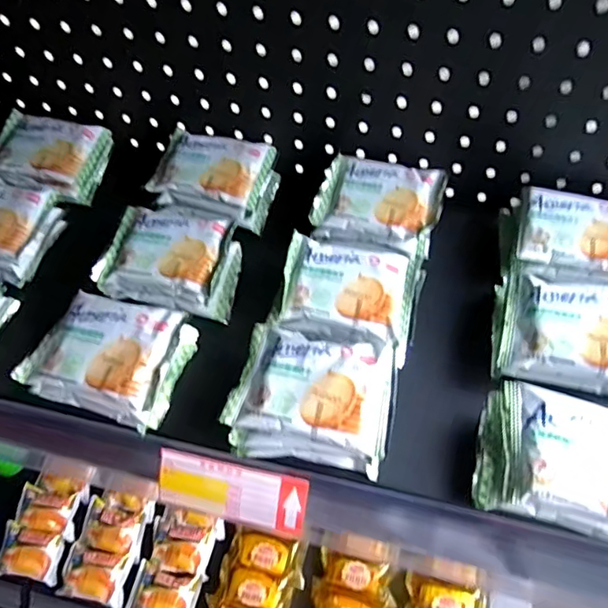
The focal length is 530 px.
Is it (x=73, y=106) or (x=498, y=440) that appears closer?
(x=498, y=440)

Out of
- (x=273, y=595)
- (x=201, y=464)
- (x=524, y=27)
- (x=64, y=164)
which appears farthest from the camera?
(x=273, y=595)

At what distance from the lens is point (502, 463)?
29.3 centimetres

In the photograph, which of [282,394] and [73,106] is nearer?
[282,394]

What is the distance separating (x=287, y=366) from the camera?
31.2 cm

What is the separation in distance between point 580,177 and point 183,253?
0.29 metres

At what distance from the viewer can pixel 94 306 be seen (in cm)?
33.2

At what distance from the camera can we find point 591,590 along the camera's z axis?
4.148ft

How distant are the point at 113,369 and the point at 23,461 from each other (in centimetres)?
68.9

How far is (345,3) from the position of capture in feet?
0.47

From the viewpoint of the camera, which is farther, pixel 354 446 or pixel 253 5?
pixel 354 446

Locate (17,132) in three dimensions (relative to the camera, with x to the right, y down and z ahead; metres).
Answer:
(-0.237, -0.142, 0.436)

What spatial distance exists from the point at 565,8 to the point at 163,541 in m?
0.84

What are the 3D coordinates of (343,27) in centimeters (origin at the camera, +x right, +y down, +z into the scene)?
(1.1, -7.6, 14.8)

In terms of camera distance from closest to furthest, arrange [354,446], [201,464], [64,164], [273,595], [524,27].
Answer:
[524,27] < [354,446] < [201,464] < [64,164] < [273,595]

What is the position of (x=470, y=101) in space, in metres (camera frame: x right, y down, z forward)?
(0.049, -0.059, 0.159)

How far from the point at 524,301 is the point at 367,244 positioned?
0.11 metres

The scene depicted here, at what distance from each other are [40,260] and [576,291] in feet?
1.22

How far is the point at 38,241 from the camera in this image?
38.9 centimetres

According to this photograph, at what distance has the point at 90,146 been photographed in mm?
431

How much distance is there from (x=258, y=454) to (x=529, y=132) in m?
0.28

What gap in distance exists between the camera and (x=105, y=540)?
2.606 ft

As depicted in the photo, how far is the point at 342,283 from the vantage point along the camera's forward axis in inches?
13.59
